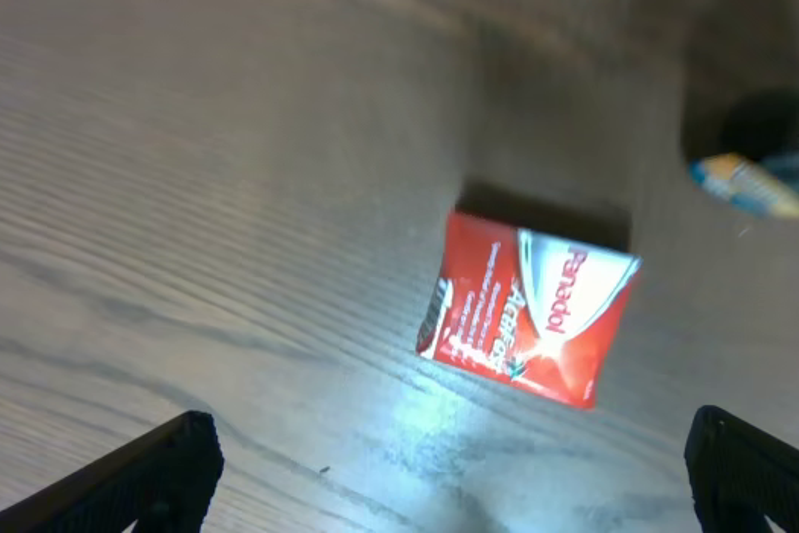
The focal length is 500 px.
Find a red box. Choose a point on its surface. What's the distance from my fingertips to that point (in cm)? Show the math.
Where the fingertips would meet: at (435, 434), depth: about 9.5 cm
Red box: at (530, 297), depth: about 21.2 cm
Ahead = object depth - fingertip depth = 21.2 - 9.5 = 11.7 cm
Right of the fingertips: about 3.9 cm
Down from the fingertips: about -1.7 cm
Distance = sqrt(ahead^2 + right^2 + down^2) = sqrt(11.7^2 + 3.9^2 + (-1.7)^2) = 12.4 cm
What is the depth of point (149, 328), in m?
0.284
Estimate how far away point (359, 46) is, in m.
0.247
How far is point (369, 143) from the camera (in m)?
0.252
